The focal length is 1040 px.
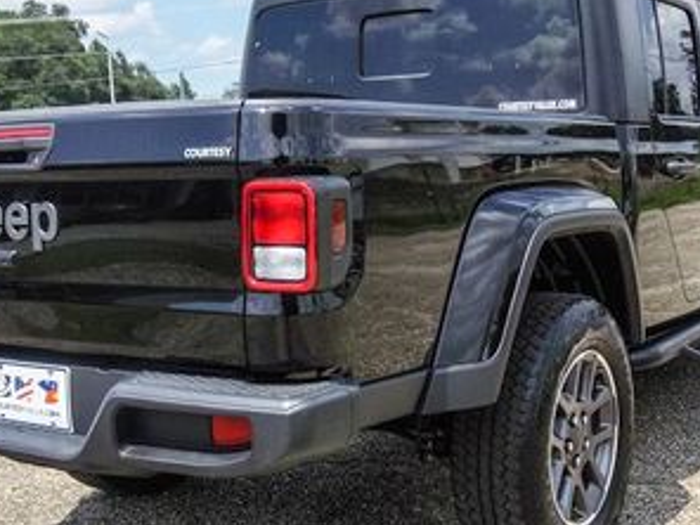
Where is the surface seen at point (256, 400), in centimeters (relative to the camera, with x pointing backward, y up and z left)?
(-231, -31, 21)

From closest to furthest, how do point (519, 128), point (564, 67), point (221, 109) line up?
1. point (221, 109)
2. point (519, 128)
3. point (564, 67)

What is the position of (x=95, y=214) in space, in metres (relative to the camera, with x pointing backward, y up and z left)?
(-2.61, 0.12, 0.64)

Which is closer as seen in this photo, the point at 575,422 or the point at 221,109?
the point at 221,109

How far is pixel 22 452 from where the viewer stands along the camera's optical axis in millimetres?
2636

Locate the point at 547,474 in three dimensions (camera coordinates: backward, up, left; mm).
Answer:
(-2986, -604, -564)

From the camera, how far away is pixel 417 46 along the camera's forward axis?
410 centimetres

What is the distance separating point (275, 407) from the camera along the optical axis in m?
2.28

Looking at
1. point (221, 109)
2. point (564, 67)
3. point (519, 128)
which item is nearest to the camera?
point (221, 109)

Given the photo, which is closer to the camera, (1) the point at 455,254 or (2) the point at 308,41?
(1) the point at 455,254

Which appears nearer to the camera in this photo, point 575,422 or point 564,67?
point 575,422

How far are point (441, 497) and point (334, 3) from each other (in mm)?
2061

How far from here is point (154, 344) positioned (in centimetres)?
256

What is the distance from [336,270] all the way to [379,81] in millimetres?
1972

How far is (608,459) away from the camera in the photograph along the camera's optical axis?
3368mm

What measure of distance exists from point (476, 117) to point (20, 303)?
1340mm

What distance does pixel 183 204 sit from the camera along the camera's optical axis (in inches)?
96.8

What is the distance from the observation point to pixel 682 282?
14.3ft

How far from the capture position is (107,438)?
8.13ft

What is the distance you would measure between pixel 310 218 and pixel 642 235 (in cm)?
199

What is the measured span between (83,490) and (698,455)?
2538mm

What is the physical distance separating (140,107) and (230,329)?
0.60 metres

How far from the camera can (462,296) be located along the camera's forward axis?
9.20 feet
